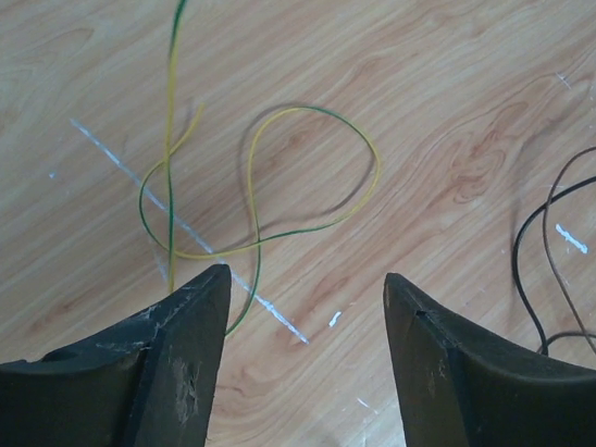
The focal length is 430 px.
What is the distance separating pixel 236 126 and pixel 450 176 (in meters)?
0.127

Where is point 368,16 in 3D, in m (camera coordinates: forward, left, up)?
(0.254, -0.042, 0.124)

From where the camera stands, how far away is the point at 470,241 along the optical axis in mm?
246

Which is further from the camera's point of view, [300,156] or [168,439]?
[300,156]

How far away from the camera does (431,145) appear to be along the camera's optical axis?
25.0 cm

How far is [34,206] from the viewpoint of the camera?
0.699 ft

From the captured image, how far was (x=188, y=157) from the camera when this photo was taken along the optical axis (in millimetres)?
228

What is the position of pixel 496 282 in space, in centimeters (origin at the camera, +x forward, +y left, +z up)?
(24.5, -11.6, -3.4)

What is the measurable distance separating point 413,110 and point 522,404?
22.1 cm

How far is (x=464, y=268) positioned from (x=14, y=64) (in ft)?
0.875

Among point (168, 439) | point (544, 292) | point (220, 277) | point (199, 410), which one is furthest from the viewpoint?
point (544, 292)

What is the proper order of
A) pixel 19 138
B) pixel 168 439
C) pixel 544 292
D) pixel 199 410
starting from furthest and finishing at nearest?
1. pixel 544 292
2. pixel 19 138
3. pixel 199 410
4. pixel 168 439

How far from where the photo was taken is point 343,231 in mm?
235

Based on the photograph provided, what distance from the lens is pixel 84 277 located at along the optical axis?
212 millimetres

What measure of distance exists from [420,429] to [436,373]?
0.021m

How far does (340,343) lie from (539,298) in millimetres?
124

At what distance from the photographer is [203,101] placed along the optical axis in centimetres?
23.3

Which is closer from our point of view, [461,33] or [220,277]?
[220,277]

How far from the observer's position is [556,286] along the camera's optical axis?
25.1cm

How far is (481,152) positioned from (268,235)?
0.455ft

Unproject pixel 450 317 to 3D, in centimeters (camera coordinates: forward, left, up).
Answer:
(10.1, -3.7, -2.2)

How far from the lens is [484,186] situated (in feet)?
0.826

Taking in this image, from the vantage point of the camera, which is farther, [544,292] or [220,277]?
[544,292]
